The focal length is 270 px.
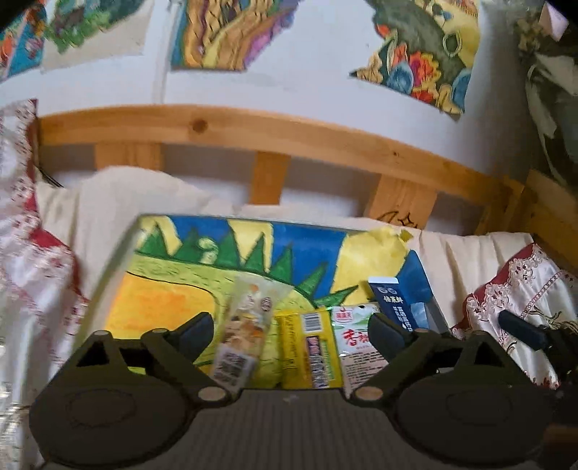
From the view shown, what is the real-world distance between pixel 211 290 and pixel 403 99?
1.384 feet

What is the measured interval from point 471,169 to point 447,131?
9.0 cm

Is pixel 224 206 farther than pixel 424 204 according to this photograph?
No

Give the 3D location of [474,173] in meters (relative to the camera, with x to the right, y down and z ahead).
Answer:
(0.327, -0.138, 0.382)

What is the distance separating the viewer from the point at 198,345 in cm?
11.7

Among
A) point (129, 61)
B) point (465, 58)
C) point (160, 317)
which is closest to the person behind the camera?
point (160, 317)

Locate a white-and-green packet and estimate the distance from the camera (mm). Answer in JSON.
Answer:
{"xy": [356, 340], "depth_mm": 247}

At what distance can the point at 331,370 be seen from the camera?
20.7cm

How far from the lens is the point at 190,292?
0.874ft

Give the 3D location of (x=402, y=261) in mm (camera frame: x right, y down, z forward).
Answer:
(143, 14, 325)

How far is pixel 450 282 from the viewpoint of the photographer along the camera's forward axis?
12.54 inches

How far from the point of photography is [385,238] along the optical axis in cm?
34.2

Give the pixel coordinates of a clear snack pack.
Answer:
(249, 333)

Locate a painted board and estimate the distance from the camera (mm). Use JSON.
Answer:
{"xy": [217, 253], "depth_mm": 309}

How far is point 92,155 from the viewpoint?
0.32 metres

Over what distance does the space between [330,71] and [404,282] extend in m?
0.33

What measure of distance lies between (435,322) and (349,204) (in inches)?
9.82

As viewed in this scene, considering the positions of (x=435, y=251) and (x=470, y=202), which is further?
(x=470, y=202)

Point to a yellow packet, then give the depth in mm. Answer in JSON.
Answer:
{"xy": [311, 349], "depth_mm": 223}

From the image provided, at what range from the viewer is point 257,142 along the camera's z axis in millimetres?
340

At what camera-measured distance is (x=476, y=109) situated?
1.245 ft
